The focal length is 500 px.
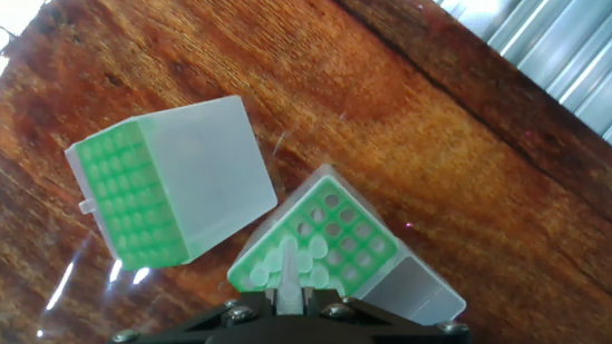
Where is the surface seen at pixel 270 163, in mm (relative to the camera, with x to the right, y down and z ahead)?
(-39, -10, 544)

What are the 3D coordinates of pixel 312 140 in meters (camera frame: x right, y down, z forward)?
(0.007, -0.034, 0.539)

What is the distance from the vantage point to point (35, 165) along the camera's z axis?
21.70 inches

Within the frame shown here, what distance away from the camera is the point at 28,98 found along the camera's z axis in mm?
541

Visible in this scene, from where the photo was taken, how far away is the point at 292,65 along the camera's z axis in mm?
529

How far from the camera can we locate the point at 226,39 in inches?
20.72

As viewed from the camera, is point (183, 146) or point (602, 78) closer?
point (183, 146)

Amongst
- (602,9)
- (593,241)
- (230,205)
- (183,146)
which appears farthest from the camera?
(593,241)

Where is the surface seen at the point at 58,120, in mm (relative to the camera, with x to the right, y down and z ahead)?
(-269, -56, 543)

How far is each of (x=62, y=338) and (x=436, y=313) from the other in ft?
1.360

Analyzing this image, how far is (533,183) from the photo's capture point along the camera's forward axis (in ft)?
1.772

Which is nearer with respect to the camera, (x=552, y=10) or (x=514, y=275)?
(x=552, y=10)

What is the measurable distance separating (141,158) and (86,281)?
24.4cm

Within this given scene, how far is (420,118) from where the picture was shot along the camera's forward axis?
0.532 metres

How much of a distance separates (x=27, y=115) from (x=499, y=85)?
50.5 centimetres

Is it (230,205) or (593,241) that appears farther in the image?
(593,241)

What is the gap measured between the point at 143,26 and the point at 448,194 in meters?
0.371

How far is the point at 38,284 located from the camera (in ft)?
1.866

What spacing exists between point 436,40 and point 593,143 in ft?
0.645

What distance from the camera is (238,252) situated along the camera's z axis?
559 millimetres

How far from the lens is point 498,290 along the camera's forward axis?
1.828 feet

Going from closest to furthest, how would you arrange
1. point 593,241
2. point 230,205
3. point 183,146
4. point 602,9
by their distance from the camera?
point 183,146
point 230,205
point 602,9
point 593,241

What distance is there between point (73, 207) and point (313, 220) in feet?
0.984
